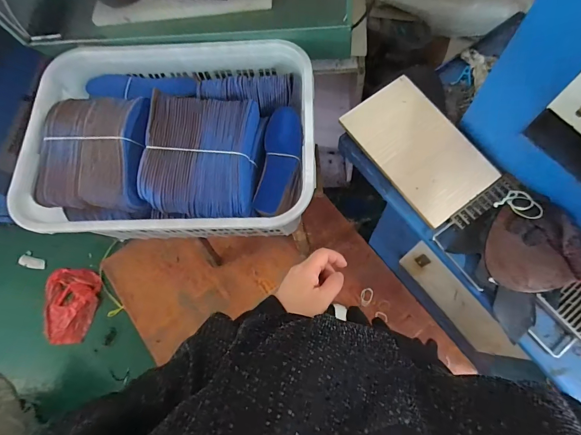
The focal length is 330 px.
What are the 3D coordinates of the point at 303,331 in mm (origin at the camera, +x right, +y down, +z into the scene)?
(9, 80, 235)

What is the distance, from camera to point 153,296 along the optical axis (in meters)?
1.352

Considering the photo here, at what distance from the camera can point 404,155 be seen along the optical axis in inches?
26.27

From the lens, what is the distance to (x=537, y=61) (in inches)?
18.26

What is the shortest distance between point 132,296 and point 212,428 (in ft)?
4.433

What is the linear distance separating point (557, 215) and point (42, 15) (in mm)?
1358

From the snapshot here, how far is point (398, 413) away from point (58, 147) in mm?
761

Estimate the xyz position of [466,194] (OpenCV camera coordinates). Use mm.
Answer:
(351, -47, 636)

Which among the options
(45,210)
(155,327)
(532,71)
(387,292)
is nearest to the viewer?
(532,71)

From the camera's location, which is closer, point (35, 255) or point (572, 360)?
point (572, 360)

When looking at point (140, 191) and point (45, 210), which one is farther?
point (45, 210)

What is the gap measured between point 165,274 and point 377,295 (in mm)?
826

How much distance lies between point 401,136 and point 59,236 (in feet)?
4.845

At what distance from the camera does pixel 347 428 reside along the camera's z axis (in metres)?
0.182

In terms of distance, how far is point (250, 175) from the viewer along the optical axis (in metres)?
0.698

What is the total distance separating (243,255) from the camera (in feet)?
4.361

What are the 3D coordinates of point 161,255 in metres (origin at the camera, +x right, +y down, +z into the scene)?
(-0.504, 0.149, 1.365)

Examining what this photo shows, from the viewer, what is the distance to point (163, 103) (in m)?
0.708

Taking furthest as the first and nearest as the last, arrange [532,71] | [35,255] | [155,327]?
[35,255]
[155,327]
[532,71]

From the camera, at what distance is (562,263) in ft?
1.836

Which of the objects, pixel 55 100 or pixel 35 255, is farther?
pixel 35 255

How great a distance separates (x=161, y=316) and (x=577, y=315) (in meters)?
1.292

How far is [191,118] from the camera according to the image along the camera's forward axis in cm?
69.7
